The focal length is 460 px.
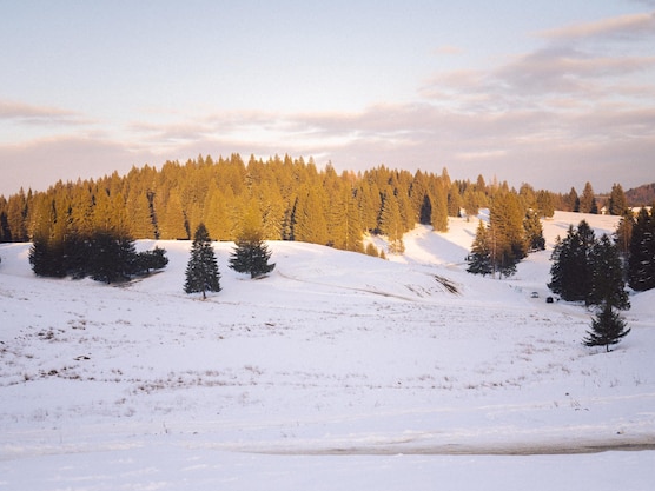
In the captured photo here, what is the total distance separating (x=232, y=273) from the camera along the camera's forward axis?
197ft

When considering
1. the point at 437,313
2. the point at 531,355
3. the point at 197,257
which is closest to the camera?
the point at 531,355

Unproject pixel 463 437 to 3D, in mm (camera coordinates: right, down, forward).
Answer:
(3210, 4533, 10905)

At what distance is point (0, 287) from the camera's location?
37910 millimetres

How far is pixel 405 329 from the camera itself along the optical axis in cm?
3166

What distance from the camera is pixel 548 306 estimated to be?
5047cm

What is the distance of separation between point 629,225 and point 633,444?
78.9 metres

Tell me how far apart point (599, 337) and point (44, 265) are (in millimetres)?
65679

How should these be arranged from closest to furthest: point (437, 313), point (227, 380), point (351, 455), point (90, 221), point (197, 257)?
point (351, 455) < point (227, 380) < point (437, 313) < point (197, 257) < point (90, 221)

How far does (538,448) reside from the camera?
10066 millimetres

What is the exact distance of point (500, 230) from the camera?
3083 inches

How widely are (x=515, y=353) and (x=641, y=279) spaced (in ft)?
125

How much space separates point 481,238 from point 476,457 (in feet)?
241

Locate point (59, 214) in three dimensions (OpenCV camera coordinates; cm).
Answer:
(-3766, -429, 6510)

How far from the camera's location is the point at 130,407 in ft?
47.3

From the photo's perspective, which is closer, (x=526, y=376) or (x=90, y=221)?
(x=526, y=376)

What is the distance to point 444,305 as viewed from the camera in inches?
1849

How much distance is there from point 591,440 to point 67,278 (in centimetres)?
6691

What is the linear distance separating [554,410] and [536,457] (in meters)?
4.64

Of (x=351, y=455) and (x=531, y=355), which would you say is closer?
(x=351, y=455)

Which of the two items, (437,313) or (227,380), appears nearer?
(227,380)

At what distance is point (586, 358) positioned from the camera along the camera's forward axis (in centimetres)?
2233

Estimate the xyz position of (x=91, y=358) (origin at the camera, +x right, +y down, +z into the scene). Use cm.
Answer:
(-1071, 513, 2099)
